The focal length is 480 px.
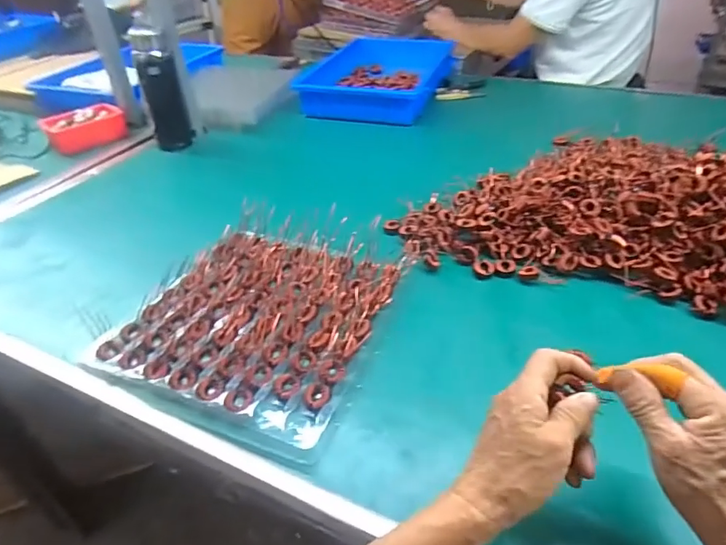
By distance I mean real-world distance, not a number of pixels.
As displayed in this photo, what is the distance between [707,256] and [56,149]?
3.800 ft

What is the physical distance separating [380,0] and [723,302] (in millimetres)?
1412

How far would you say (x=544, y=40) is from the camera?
1264mm

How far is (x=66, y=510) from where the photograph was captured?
1.033 m

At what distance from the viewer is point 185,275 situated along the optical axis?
2.058 feet

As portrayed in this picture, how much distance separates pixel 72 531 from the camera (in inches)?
40.79

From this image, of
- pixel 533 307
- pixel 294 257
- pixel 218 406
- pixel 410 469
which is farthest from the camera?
pixel 294 257

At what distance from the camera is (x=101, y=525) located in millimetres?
1046

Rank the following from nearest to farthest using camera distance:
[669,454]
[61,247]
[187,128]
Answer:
[669,454] < [61,247] < [187,128]

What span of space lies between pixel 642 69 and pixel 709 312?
38.73 inches

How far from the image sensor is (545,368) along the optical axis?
1.132ft

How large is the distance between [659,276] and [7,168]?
1.130m

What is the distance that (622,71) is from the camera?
1.225 m

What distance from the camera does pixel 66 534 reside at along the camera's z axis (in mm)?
1036

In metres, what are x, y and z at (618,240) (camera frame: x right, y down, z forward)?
(0.315, -0.039, 0.590)

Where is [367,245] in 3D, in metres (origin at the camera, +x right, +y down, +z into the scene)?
(0.007, -0.036, 0.647)

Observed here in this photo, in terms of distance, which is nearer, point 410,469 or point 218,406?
point 410,469

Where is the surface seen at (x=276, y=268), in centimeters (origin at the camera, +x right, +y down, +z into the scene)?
(-11.3, -0.5, 62.4)

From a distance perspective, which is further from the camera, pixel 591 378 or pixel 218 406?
pixel 218 406

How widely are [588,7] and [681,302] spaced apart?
90.6 centimetres

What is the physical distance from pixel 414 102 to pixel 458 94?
0.158m

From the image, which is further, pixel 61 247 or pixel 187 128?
pixel 187 128

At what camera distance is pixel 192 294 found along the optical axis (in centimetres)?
59.7
